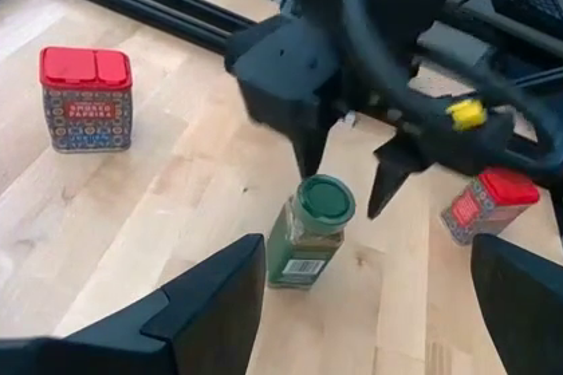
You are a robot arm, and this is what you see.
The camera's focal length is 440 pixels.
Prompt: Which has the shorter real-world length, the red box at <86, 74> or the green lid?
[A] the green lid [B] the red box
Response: A

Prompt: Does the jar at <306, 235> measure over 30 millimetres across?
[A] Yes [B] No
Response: A

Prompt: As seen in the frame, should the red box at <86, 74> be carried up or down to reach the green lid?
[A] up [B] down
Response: B

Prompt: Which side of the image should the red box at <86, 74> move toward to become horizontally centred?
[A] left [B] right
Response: B

